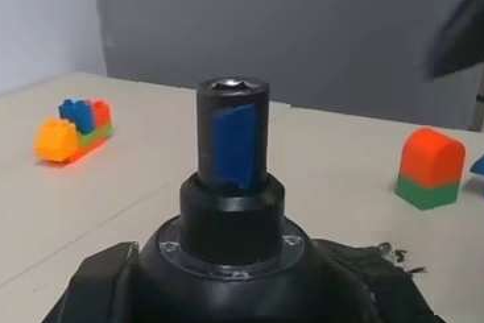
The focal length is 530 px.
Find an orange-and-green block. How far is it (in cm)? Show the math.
Pixel: (65, 137)
Opposite edges: (73, 100), (73, 161)
Apparent size = 161 - 100 = 61 px
Real size ≈ 6.3 cm
Distance from the camera = focal length × real size / apparent size = 530 × 6.3 / 61 = 54.7 cm
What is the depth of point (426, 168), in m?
0.371
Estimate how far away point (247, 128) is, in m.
0.075
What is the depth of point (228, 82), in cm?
7.6
